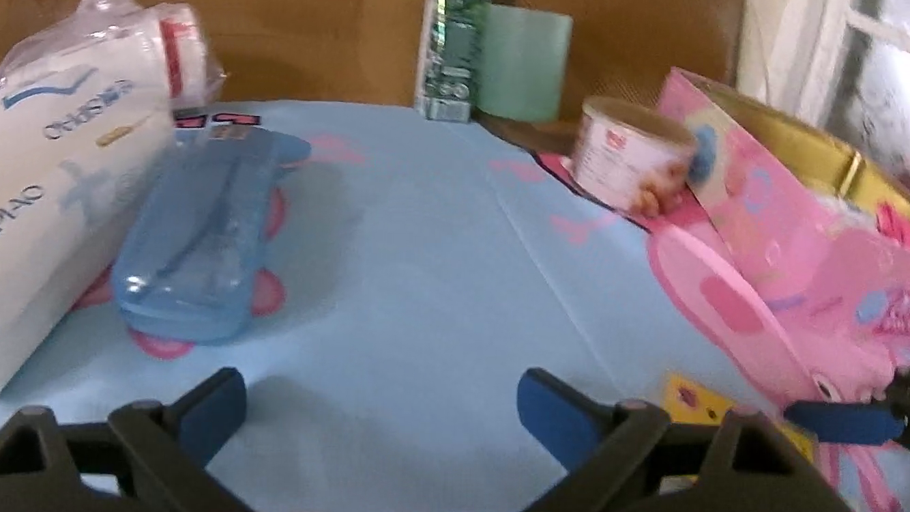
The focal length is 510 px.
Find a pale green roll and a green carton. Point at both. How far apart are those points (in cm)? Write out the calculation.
Pale green roll: at (525, 61), depth ~ 40.9 cm
Green carton: at (451, 48), depth ~ 40.4 cm
Gap across the image ~ 6.7 cm
Depth gap = 40.9 - 40.4 = 0.5 cm
Total distance = sqrt(gap across the image**2 + depth gap**2) = sqrt(6.7**2 + 0.5**2) = 6.7 cm
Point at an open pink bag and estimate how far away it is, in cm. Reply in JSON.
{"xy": [786, 212], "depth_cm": 21.9}
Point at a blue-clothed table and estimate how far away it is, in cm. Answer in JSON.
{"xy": [411, 266], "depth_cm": 22.7}
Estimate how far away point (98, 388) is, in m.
0.146
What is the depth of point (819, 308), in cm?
21.0
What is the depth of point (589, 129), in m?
0.310
